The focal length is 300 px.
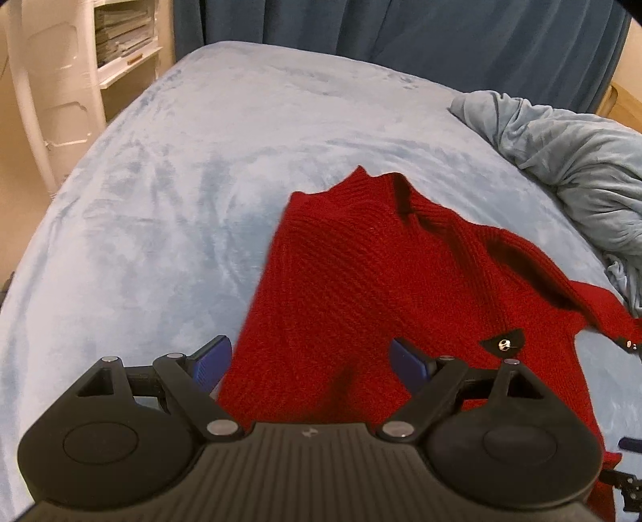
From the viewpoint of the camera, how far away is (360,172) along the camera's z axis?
34.0 cm

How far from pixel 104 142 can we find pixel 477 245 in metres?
0.54

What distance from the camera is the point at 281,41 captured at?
0.85 meters

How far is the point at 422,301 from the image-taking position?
0.807ft

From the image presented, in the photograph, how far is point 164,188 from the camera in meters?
0.30

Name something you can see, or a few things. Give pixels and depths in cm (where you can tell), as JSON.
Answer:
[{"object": "crumpled grey-blue blanket", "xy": [569, 160]}, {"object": "red knit sweater", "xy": [381, 289]}, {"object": "pale blue bed cover", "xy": [180, 180], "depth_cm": 32.0}, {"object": "metal stud", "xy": [503, 344], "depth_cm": 24.3}, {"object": "dark blue curtain", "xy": [401, 31], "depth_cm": 81.5}]

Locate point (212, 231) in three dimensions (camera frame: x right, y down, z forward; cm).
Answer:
(-10.0, -3.7, 28.3)

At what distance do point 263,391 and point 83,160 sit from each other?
0.41 m

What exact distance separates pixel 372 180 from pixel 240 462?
339 mm

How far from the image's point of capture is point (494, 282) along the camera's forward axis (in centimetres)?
27.6

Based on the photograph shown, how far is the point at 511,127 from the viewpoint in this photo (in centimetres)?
61.3

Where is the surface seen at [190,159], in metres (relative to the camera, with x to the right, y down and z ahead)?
(-0.161, -0.144, 0.351)

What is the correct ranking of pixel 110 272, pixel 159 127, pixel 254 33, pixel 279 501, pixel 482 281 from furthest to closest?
1. pixel 254 33
2. pixel 159 127
3. pixel 482 281
4. pixel 110 272
5. pixel 279 501

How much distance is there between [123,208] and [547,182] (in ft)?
2.96

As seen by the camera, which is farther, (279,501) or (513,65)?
(513,65)

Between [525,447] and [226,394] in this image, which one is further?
[226,394]

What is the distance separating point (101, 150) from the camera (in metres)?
0.33

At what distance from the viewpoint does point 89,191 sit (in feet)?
0.92
